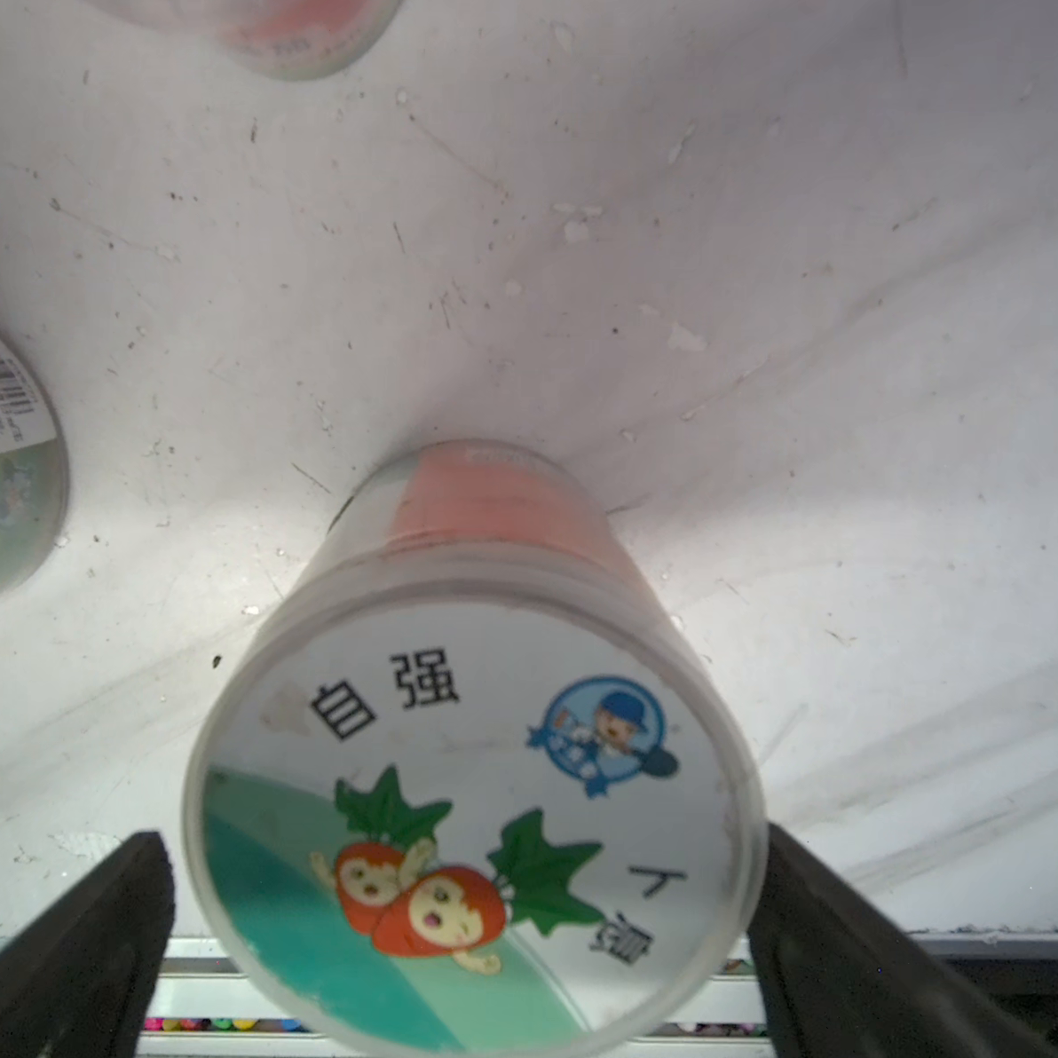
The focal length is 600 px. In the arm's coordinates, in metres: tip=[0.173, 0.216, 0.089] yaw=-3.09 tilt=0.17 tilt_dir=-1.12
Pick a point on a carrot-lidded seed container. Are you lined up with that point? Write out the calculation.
Carrot-lidded seed container: at (463, 716)
Going straight down, the gripper lands at: (451, 860)
Offset right in the picture ≈ 0.003 m
Offset up in the picture ≈ 0.032 m
Picture right, in the arm's axes = (cos(yaw), sin(yaw)) = (cos(-3.09), sin(-3.09)) = (-0.999, -0.052)
Picture up, in the arm's axes = (-sin(yaw), cos(yaw)) = (0.052, -0.999)
Move = offset right * picture right + offset up * picture up = 0.003 * (-0.999, -0.052) + 0.032 * (0.052, -0.999) = (-0.001, -0.032) m
Goal = tip + move = (0.173, 0.216) + (-0.001, -0.032) = (0.172, 0.184) m
Length of the move = sqrt((-0.001)^2 + (-0.032)^2) = 0.032 m
Lined up (within 0.02 m)? 0.032 >= 0.02, so no
